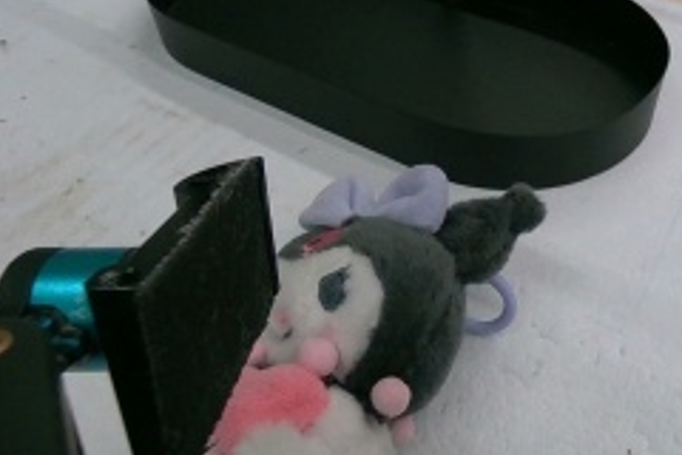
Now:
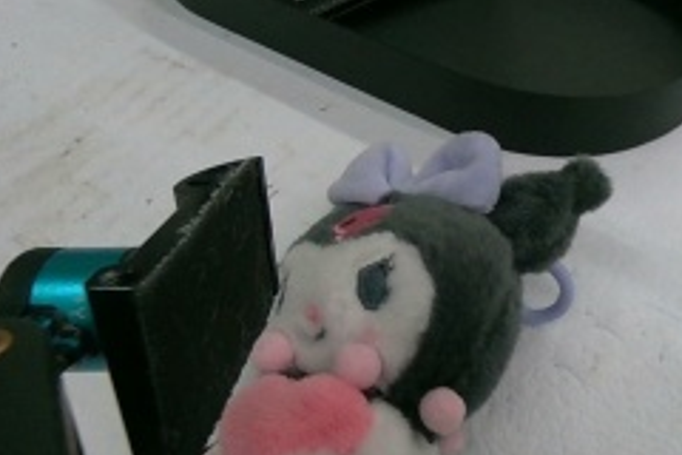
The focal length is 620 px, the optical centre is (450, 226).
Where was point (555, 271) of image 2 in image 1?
[499, 287]
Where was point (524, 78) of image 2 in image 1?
[483, 121]
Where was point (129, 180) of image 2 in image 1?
[125, 215]
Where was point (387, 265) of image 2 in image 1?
[345, 273]
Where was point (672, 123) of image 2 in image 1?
[613, 159]
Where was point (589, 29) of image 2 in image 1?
[543, 79]
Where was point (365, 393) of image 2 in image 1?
[323, 380]
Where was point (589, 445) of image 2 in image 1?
[530, 437]
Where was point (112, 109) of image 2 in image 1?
[110, 153]
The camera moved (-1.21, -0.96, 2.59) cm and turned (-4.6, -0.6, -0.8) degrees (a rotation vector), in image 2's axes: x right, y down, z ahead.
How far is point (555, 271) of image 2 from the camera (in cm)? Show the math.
Match in image 1: (499, 287)
Lens distortion: small
With the camera's turn undone = (499, 287) rotated by (4.6, 0.6, 0.8) degrees = (505, 238)
Parallax in x = 505 - 555 = -50 px
Pixels from centre = 505 - 450 = 55 px
Depth = (focal length · move right - pixels from centre · move ahead) / parallax = (620 · (-1.21) - 55 · 2.59) / (-50) = (-750.2 - 142.45) / (-50) = -892.65 / (-50) = 17.9 cm
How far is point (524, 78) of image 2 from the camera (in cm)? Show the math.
Match in image 1: (483, 121)
Lens distortion: small
With the camera's turn undone = (483, 121) rotated by (4.6, 0.6, 0.8) degrees = (492, 69)
Parallax in x = 492 - 524 = -32 px
Pixels from centre = 492 - 450 = 42 px
Depth = (focal length · move right - pixels from centre · move ahead) / parallax = (620 · (-1.21) - 42 · 2.59) / (-32) = (-750.2 - 108.78) / (-32) = -858.98 / (-32) = 26.8 cm
